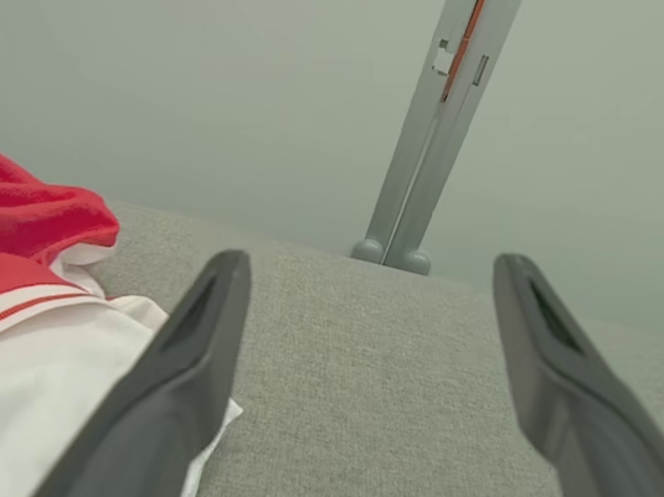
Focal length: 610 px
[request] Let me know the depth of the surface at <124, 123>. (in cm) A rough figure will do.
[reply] about 71 centimetres
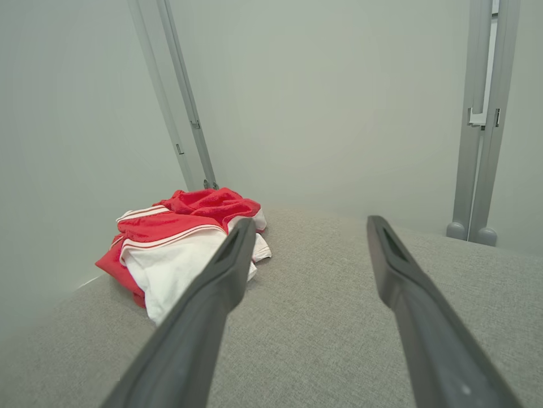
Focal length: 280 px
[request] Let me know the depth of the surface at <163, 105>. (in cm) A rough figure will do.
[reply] about 90 centimetres
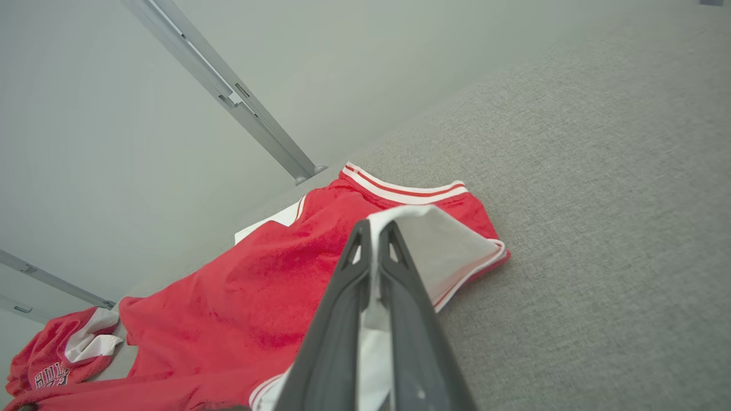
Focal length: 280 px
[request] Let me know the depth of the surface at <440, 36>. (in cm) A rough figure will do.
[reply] about 56 centimetres
